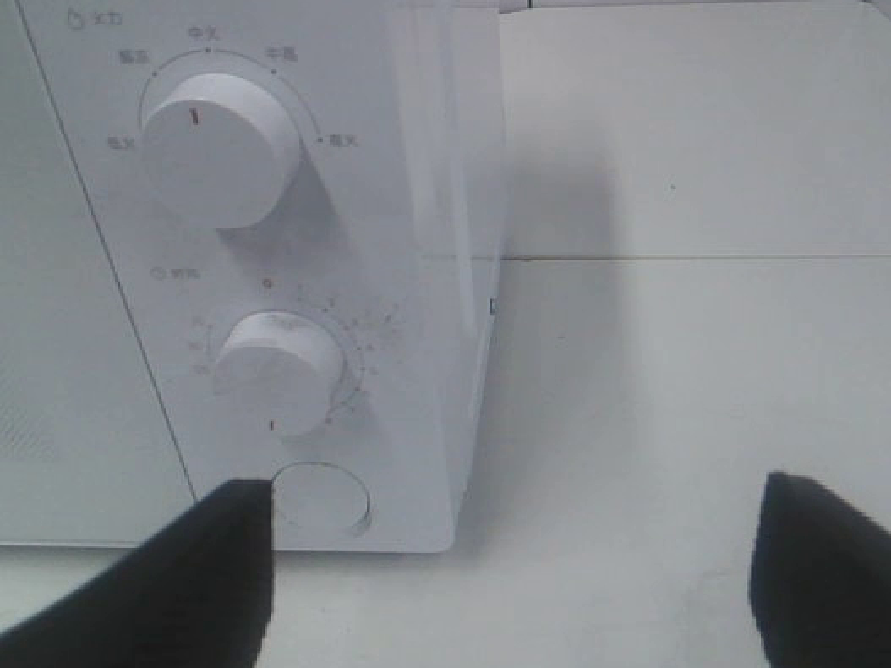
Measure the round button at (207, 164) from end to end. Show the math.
Actual size ≈ 4.0 cm
Edges: (166, 205), (274, 98)
Size in pixels = sqrt((274 - 166)^2 + (205 - 98)^2) = 152 px
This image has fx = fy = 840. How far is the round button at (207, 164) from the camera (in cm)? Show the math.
Distance from the camera = focal length * actual size / size in pixels = 840 * 4.0 / 152 = 22.1 cm
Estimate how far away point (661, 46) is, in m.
0.885
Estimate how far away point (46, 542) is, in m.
0.324
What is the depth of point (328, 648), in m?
0.302
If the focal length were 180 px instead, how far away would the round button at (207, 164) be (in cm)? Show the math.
Distance from the camera = focal length * actual size / size in pixels = 180 * 4.0 / 152 = 4.7 cm
